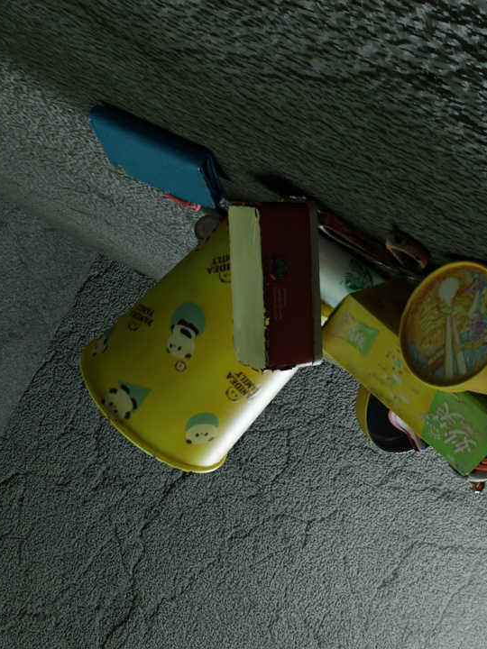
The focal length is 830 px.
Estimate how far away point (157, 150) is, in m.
0.845
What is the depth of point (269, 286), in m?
0.788
